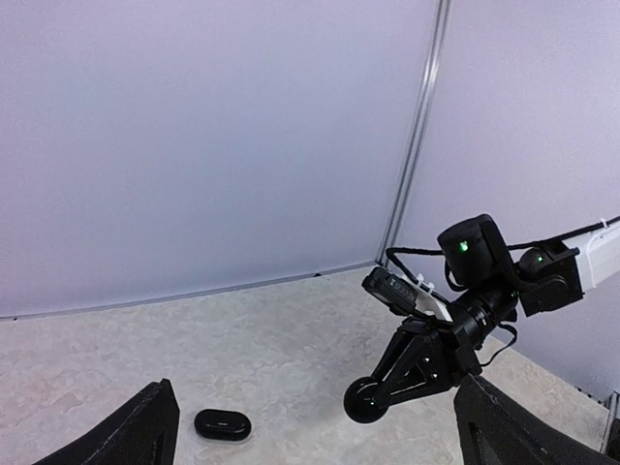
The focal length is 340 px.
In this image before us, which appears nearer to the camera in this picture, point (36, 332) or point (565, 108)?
point (36, 332)

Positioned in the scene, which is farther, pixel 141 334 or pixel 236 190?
pixel 236 190

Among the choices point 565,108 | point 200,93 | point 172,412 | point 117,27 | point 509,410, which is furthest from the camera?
point 565,108

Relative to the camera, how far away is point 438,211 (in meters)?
0.865

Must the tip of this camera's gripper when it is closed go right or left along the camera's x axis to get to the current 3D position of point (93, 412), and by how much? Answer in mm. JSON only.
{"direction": "left", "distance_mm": 266}

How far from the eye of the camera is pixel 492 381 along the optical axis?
1.717 ft

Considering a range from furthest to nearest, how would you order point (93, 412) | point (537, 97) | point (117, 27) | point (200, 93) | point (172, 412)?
point (537, 97) > point (200, 93) > point (117, 27) > point (93, 412) > point (172, 412)

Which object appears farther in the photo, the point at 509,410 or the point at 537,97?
the point at 537,97

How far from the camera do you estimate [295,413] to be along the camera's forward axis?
40.7 centimetres

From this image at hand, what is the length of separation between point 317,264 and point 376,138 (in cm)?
34.6

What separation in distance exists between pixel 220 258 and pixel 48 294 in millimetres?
346

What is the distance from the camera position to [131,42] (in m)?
0.413

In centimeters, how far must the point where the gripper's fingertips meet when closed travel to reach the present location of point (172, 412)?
4.8

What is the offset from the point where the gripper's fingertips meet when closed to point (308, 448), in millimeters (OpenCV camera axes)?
(-4, 207, 262)

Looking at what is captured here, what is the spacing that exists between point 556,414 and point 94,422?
0.713 metres

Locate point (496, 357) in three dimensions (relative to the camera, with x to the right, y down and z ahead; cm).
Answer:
(37.5, 25.2, 59.2)

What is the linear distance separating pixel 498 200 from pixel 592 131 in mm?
284

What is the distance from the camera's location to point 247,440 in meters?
0.350

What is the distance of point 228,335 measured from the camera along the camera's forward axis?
20.95 inches

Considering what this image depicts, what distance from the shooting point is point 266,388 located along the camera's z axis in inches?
17.29

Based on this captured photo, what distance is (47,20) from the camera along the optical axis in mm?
318

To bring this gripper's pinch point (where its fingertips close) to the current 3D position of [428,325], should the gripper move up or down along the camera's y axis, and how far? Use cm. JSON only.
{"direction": "down", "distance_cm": 4.5}

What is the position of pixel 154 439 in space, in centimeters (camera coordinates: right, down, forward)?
(-4.7, 6.2, 8.2)

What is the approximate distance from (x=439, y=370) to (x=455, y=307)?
0.233 ft

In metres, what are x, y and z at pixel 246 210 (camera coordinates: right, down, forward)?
(-0.127, -0.045, 0.666)

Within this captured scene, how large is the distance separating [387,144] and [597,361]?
2.416ft

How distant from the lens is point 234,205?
2.111 feet
